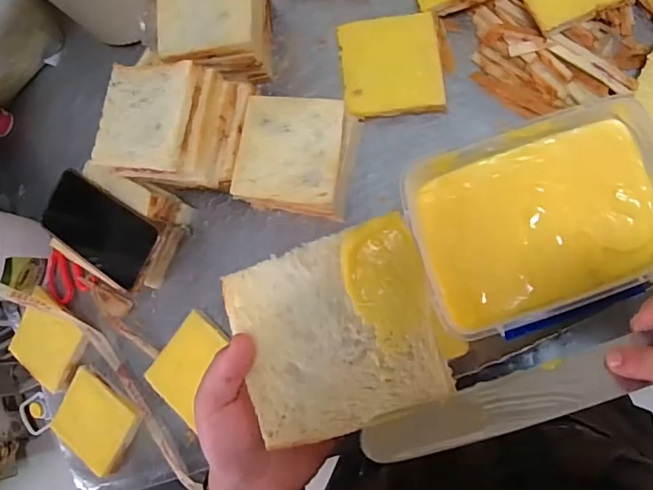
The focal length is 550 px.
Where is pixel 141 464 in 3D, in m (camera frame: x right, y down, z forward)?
(-0.226, 0.264, 0.598)

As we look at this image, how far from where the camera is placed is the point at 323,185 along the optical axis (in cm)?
52.5

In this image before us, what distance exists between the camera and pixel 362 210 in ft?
1.913

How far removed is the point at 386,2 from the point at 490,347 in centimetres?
40.4

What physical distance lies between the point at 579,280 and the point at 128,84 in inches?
19.21

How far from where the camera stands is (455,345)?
0.530 meters

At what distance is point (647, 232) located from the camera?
1.520 feet

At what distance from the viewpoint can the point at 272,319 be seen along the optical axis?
0.299m

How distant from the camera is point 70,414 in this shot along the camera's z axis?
625 mm

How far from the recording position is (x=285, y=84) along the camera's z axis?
2.046ft

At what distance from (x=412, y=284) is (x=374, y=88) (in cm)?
34.0

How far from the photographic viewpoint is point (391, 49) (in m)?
0.558

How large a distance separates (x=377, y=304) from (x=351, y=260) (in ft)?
0.088

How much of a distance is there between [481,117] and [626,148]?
15.7 cm

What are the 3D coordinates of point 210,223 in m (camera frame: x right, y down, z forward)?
(-0.134, -0.025, 0.622)

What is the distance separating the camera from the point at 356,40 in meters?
0.569

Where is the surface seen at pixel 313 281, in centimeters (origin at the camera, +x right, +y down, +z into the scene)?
(-0.7, 2.0, 29.7)

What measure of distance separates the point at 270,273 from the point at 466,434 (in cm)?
13.6
